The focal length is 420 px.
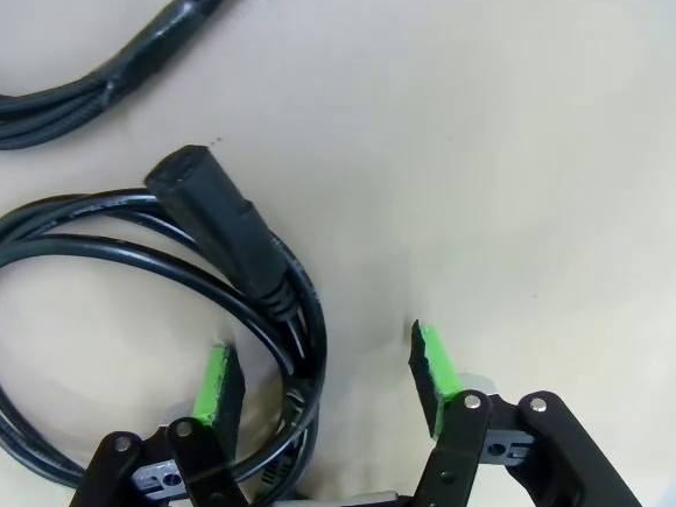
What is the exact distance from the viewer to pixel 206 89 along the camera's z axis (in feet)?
0.388

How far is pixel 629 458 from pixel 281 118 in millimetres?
331

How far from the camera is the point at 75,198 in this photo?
0.380 ft

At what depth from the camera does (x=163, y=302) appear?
0.140 meters

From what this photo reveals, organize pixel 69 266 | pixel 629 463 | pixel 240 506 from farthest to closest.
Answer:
1. pixel 629 463
2. pixel 69 266
3. pixel 240 506

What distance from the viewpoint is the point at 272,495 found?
0.157 metres

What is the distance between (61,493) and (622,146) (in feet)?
1.062

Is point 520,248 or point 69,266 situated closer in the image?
point 69,266

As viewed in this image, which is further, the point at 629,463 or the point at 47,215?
the point at 629,463

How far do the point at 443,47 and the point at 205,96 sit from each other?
0.255ft

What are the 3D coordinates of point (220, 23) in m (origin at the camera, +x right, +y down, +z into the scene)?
(-0.035, -0.069, 0.112)

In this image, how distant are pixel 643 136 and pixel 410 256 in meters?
0.122

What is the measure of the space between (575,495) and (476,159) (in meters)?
0.110

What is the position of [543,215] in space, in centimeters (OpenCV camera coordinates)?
(8.1, -1.5, 15.2)

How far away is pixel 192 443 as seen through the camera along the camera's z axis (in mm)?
92

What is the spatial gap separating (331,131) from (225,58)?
0.040m

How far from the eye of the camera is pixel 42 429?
151 mm

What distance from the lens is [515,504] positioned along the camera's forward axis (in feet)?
0.735

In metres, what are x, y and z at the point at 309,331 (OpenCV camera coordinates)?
(-0.009, 0.026, 0.138)

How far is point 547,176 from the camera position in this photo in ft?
0.481

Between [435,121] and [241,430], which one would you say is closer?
[435,121]

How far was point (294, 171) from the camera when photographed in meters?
0.132

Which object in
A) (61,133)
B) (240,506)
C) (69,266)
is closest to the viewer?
(240,506)
